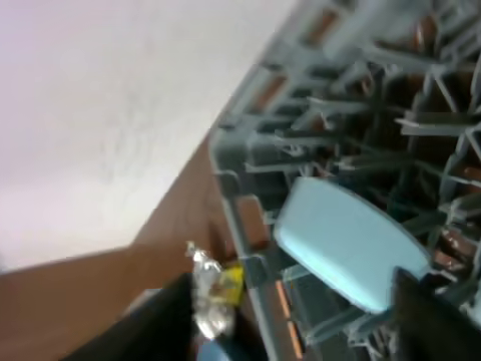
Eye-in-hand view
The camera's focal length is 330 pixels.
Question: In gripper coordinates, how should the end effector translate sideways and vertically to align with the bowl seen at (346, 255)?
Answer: 3.7 centimetres right / 5.8 centimetres down.

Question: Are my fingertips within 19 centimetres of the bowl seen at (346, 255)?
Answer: Yes.

